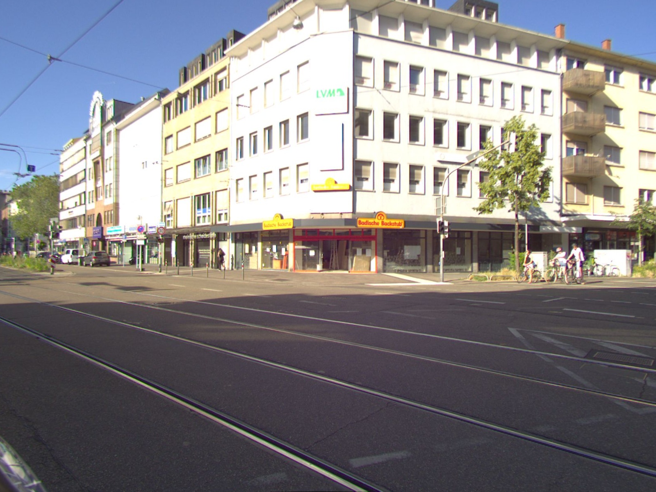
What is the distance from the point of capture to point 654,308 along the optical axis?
11.1m

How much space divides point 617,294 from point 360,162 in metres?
14.6

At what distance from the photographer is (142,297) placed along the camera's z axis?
13058 millimetres

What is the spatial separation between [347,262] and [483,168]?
34.1ft

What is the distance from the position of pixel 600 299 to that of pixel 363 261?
13.8 metres

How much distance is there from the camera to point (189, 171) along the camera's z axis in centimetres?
3681

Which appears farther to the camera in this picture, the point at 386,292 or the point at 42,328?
the point at 386,292

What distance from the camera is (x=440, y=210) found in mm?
21552

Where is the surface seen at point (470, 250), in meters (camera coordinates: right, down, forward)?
(9.46, 0.28, 27.19)

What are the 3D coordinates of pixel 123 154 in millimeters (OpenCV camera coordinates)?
(-25038, -10829, 49678)

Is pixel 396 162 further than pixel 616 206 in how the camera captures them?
No

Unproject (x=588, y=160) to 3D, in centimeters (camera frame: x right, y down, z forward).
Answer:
(1861, -594, 2941)

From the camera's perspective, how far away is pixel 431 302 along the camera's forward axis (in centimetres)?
1194

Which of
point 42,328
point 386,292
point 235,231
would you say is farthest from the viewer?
point 235,231

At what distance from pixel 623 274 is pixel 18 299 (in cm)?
3048

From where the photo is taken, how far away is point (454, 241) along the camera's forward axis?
1281 inches

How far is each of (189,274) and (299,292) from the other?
16545mm

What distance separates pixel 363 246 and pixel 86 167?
50.0 m

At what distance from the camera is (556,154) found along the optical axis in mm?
29875

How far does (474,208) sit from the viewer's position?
89.4 ft

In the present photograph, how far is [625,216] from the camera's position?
3248 cm

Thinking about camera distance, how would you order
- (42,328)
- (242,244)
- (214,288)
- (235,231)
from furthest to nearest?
(242,244), (235,231), (214,288), (42,328)

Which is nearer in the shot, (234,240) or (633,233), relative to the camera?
(234,240)
